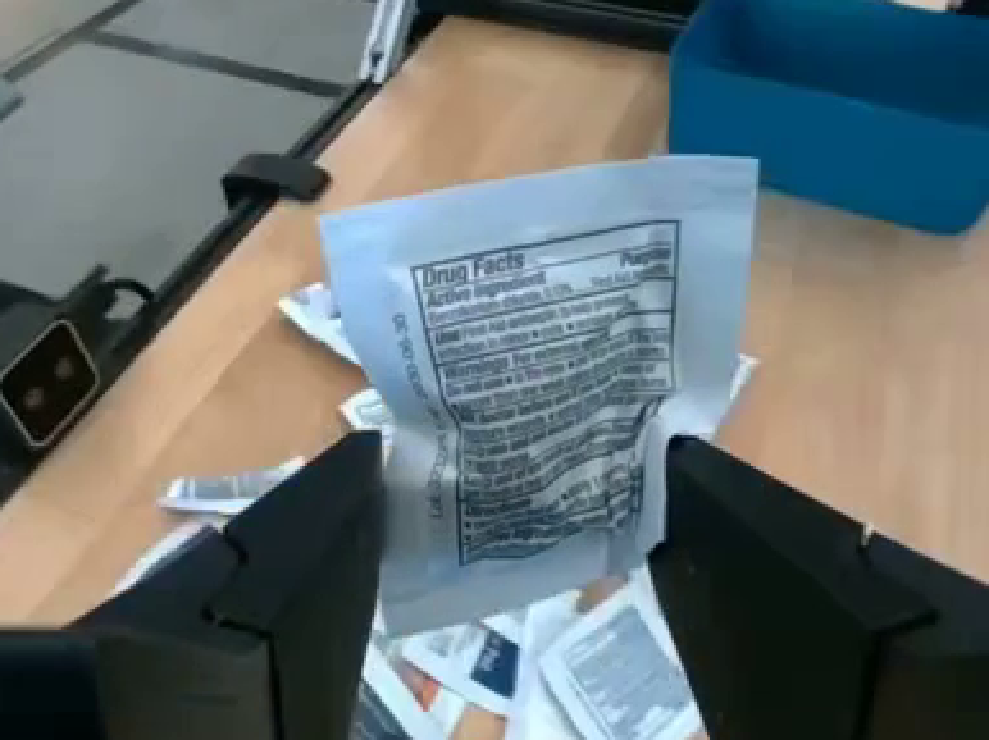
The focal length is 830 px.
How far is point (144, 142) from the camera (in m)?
1.966
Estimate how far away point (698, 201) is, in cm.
10.9
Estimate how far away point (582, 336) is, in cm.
10.6
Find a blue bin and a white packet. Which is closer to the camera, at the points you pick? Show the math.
Blue bin: at (949, 98), depth ≈ 49.1 cm
White packet: at (552, 270), depth ≈ 10.4 cm
Depths: 10.4 < 49.1
Closer to the camera: white packet
